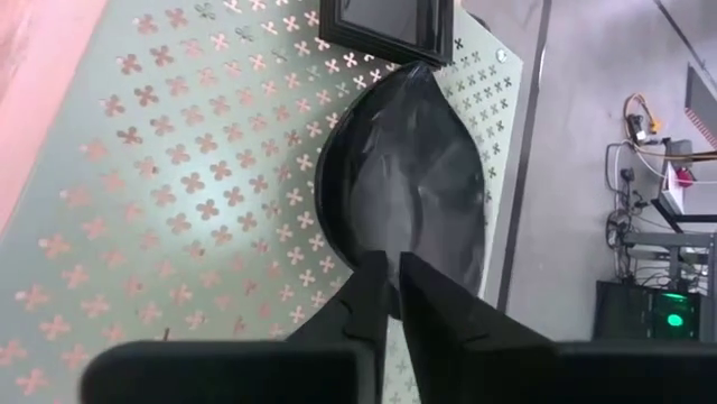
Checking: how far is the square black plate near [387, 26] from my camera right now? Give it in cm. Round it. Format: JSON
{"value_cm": 16}

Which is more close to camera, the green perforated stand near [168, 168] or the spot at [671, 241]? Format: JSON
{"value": "green perforated stand near [168, 168]"}

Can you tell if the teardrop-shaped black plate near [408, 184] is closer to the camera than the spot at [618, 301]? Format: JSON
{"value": true}

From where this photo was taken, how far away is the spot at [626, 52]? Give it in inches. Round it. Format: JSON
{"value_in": 104}

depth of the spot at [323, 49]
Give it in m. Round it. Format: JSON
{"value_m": 0.17}

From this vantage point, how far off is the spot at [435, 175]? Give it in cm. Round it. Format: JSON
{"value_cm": 16}

